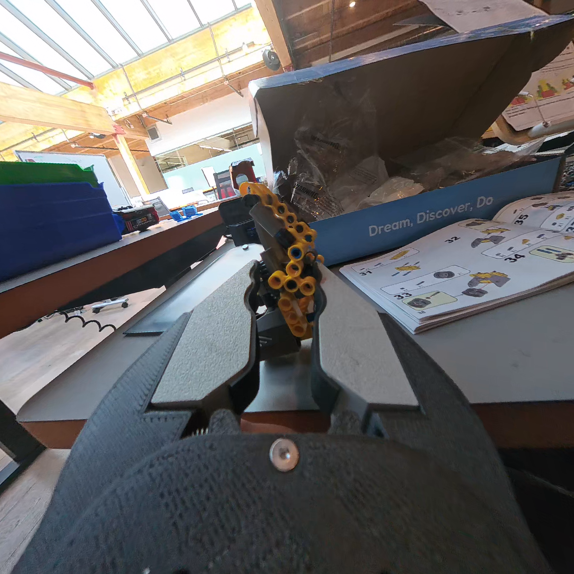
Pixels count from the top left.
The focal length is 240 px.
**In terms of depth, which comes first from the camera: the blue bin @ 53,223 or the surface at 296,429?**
The surface at 296,429.

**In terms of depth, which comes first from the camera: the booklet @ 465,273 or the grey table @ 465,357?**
The grey table.

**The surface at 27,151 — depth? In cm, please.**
265.8 centimetres.

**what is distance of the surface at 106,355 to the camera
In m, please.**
0.225 metres.

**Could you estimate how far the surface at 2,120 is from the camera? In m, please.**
4.011 metres.

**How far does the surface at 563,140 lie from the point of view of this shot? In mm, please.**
628 millimetres.

